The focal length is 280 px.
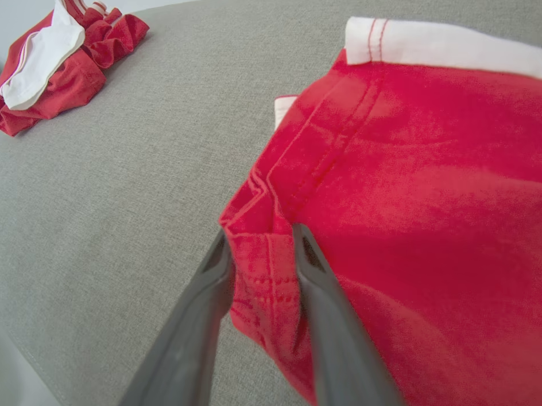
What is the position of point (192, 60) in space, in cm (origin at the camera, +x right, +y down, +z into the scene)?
(-7.9, -14.4, 29.8)

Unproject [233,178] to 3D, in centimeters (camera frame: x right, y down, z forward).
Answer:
(-2.4, -1.6, 18.8)

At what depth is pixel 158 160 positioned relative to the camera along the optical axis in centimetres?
22.7

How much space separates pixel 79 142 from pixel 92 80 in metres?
0.081

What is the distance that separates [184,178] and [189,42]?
0.656 feet

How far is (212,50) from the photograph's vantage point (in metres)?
0.295

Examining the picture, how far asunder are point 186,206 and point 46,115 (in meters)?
0.265

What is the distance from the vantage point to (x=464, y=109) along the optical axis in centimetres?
15.0

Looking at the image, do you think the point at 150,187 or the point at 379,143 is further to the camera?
the point at 150,187

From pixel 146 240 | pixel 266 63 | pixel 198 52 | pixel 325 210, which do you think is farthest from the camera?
pixel 198 52

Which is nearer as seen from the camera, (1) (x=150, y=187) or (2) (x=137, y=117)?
(1) (x=150, y=187)

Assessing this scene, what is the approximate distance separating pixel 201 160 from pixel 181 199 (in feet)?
0.110

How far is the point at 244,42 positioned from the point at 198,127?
0.356 feet

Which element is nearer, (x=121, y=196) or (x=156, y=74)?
(x=121, y=196)

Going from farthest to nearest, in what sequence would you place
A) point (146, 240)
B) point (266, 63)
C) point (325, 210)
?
point (266, 63), point (146, 240), point (325, 210)

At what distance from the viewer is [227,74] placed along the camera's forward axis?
25.9 centimetres

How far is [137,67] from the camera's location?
0.338 m

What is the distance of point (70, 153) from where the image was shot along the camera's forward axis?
0.283 metres

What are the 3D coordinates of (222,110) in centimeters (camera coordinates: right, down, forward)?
(-3.9, -7.4, 23.3)

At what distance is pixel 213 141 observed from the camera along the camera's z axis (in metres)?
0.216

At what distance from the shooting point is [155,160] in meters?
0.228

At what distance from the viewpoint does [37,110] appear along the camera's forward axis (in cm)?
33.2
